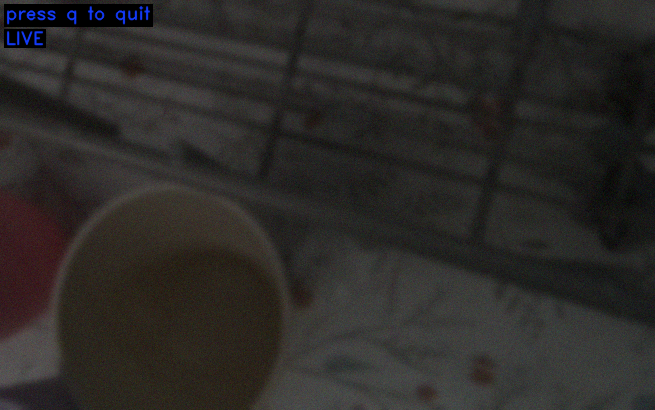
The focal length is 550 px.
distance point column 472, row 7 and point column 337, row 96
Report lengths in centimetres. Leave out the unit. 7.2
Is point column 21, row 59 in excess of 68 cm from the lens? no
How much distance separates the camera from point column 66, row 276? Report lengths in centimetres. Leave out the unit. 16.9
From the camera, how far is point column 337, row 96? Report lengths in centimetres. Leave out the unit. 27.8
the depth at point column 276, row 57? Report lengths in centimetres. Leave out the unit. 28.1
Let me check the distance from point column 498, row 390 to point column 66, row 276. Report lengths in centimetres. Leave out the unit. 19.1
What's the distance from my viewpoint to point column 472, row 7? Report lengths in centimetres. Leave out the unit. 28.0
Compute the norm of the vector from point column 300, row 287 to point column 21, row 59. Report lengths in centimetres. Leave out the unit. 20.0
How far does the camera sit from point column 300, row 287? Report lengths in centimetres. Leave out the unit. 27.3
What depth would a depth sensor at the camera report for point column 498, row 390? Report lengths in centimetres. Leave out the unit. 26.9
